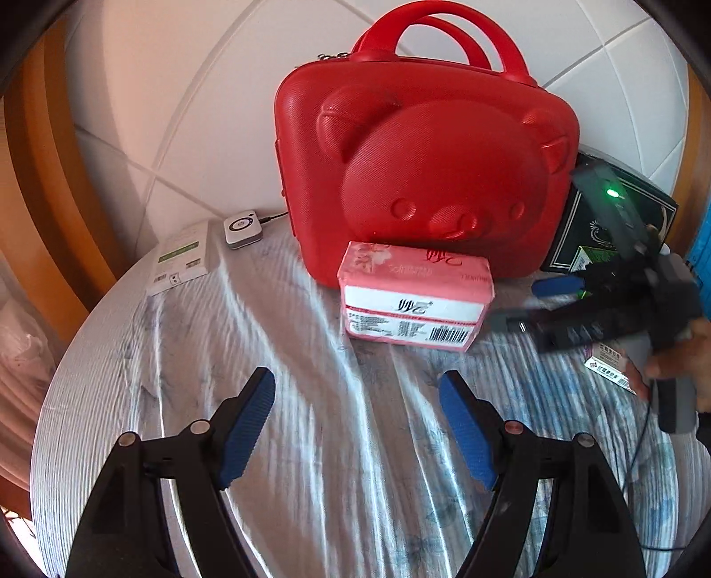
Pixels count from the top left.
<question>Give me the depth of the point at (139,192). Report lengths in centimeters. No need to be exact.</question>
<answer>37</answer>
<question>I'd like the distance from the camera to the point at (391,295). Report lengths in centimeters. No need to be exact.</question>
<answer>20</answer>
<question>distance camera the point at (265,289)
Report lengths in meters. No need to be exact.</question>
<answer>0.31</answer>
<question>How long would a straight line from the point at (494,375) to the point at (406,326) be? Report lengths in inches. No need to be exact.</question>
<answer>4</answer>
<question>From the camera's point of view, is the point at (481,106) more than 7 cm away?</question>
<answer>yes</answer>
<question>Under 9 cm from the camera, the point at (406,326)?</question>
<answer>no</answer>
